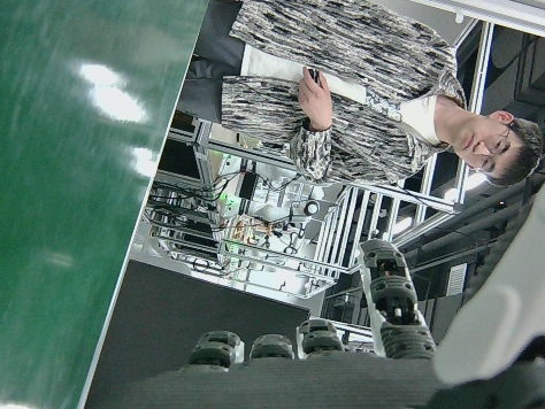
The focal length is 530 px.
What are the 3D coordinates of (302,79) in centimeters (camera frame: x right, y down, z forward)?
(8.3, -33.7, 145.2)

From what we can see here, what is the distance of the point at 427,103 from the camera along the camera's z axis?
155.2 centimetres

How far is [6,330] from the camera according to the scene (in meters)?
0.162

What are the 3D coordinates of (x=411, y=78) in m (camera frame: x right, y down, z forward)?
(0.393, -0.357, 1.513)

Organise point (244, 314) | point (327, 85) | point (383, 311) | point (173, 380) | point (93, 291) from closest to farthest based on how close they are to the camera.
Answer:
point (173, 380), point (383, 311), point (93, 291), point (244, 314), point (327, 85)

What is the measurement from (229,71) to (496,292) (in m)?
1.489

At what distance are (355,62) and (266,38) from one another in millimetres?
254

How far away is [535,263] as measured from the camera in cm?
8.6

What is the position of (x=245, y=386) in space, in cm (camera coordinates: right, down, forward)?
(-0.5, 3.6, 10.4)

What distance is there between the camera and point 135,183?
0.253m

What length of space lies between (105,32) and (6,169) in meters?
0.059

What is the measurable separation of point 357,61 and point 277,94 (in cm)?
23.7

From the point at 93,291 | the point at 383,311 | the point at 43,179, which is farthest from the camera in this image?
the point at 93,291

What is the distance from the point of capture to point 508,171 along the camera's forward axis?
1528mm

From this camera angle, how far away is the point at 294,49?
57.72 inches

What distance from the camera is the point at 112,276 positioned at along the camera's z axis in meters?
0.262

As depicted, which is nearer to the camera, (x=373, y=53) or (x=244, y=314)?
(x=244, y=314)

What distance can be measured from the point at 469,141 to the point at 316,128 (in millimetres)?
446

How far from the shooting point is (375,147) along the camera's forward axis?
5.295 feet

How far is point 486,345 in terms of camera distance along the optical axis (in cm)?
8.6

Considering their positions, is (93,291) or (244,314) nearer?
(93,291)

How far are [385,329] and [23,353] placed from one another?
12.6cm

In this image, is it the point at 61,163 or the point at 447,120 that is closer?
the point at 61,163
